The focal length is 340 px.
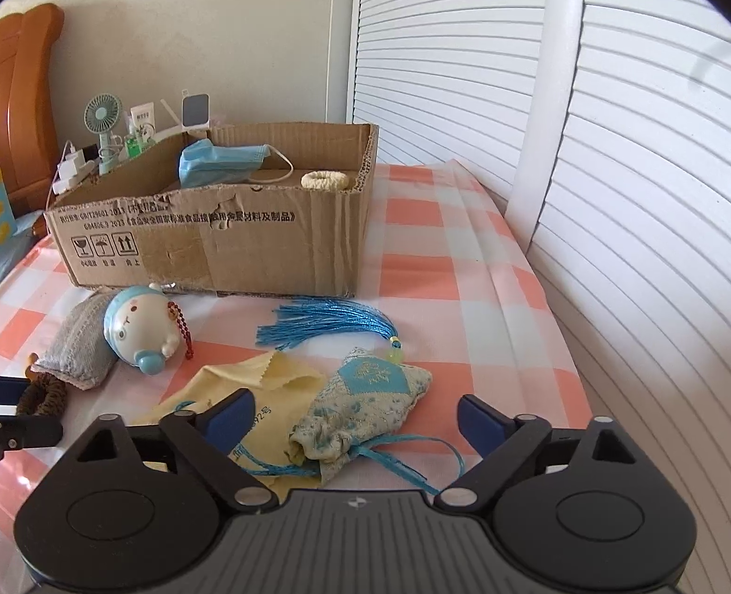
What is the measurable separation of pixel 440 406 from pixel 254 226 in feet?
0.469

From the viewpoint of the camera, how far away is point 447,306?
22.9cm

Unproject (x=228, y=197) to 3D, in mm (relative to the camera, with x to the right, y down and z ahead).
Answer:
(-77, -57, 181)

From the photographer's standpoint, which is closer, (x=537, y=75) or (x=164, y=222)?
(x=164, y=222)

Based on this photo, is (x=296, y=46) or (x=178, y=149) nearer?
(x=178, y=149)

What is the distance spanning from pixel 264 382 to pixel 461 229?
235mm

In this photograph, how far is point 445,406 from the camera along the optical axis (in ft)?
0.548

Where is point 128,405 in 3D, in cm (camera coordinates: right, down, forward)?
(-13.1, 5.8, 15.4)

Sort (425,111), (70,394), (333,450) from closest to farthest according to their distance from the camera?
1. (333,450)
2. (70,394)
3. (425,111)

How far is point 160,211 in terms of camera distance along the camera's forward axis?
0.612 ft

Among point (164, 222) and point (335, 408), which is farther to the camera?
point (164, 222)

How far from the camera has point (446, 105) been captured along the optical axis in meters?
0.507

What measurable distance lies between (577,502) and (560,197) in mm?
331

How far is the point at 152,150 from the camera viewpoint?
1.047 ft

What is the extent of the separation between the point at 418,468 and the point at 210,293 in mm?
181

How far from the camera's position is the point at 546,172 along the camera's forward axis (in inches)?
12.17

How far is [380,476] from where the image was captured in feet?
0.448

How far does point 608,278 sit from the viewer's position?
262mm

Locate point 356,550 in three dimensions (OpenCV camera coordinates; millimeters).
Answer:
(-1, 37, 41)

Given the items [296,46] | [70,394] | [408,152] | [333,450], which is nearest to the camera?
[333,450]

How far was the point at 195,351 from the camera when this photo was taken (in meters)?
0.191

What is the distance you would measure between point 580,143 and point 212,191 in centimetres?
31.1

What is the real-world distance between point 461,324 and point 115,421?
194mm
